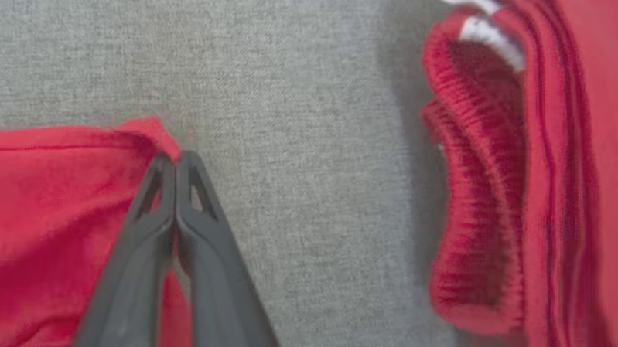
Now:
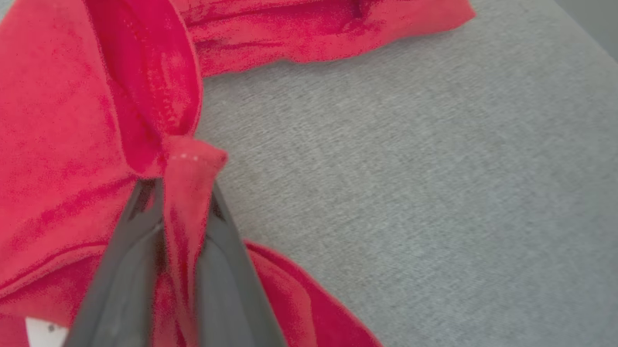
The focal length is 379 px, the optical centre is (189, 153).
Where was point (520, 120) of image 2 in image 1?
out of view
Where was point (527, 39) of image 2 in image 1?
out of view
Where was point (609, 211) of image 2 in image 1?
out of view
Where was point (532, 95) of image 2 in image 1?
out of view
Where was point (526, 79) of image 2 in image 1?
out of view
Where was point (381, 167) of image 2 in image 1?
out of view
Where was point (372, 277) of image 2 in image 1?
out of view
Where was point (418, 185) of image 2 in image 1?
out of view
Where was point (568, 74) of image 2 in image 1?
out of view
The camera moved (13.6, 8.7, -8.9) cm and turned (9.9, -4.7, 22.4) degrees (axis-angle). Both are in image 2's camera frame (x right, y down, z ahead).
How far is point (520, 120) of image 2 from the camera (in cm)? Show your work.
Same point in image 1: out of view, so can't triangulate
Depth ≈ 16.7 cm
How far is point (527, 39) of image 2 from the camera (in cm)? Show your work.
Same point in image 1: out of view, so can't triangulate
Depth ≈ 18.4 cm
